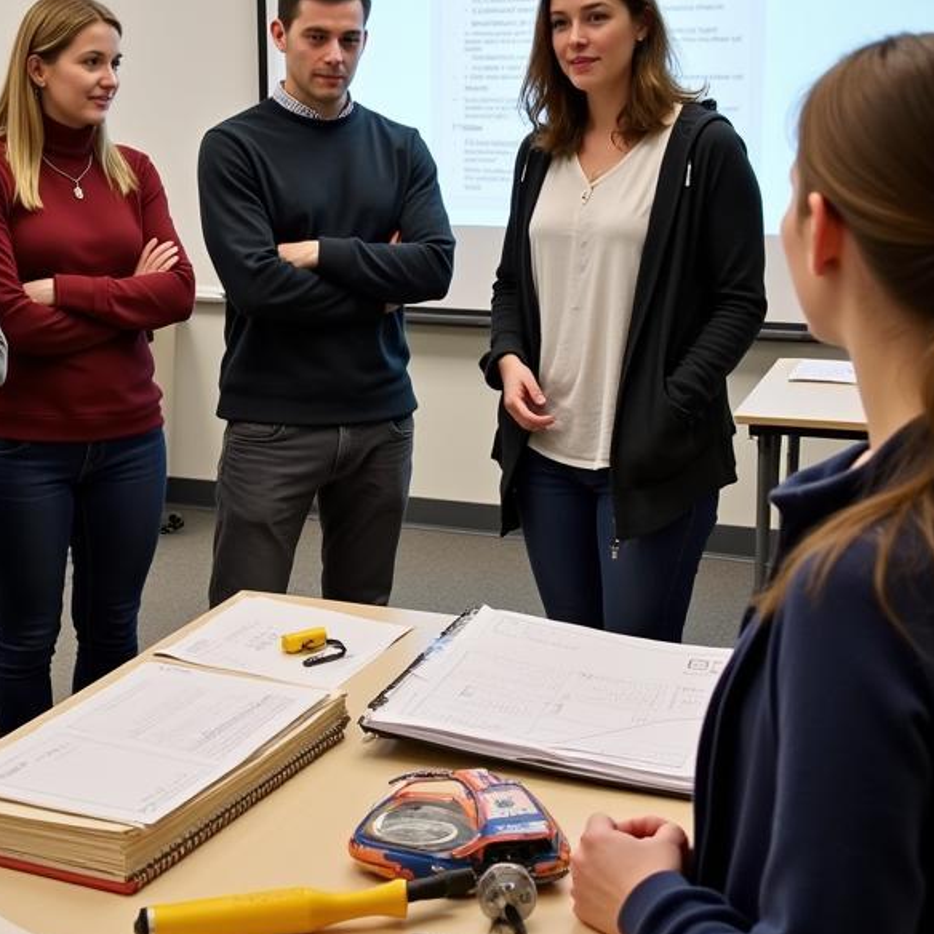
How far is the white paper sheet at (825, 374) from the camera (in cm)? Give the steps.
Opposite edges: (789, 372), (855, 378)
Actual size ≈ 15.6 cm
Size in the image = √((855 − 789)² + (378 − 372)²) = 66 px
Focal length ≈ 1510 px
Distance = focal length × actual size ÷ size in the image = 1510 × 15.6 ÷ 66 = 356.9 cm
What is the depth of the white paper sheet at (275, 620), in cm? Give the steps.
Opposite edges: (158, 653), (408, 628)
Actual size ≈ 30.3 cm
Size in the image = √((408 − 158)² + (653 − 628)²) = 251 px
Distance = focal length × actual size ÷ size in the image = 1510 × 30.3 ÷ 251 = 182.3 cm
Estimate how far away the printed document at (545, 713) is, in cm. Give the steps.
Opposite edges: (366, 708), (694, 770)
Actual size ≈ 34.2 cm
Size in the image = √((694 − 366)² + (770 − 708)²) = 334 px
Distance = focal length × actual size ÷ size in the image = 1510 × 34.2 ÷ 334 = 154.6 cm
